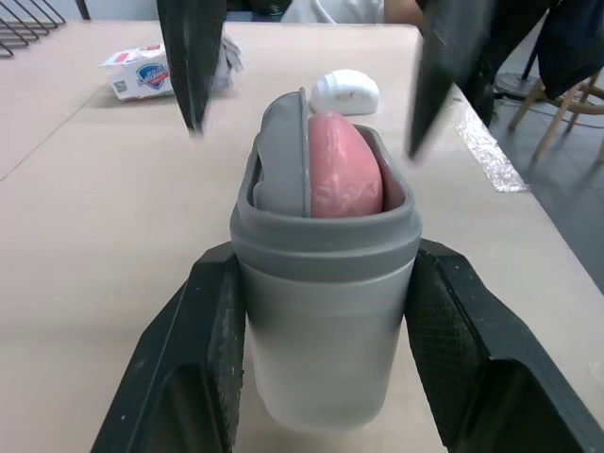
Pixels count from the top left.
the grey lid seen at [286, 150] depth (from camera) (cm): 7.7
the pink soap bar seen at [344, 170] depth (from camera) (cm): 7.6
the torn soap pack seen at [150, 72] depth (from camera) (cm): 35.0
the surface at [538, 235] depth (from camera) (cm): 23.3
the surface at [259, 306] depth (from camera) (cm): 7.9
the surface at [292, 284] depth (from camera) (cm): 6.9
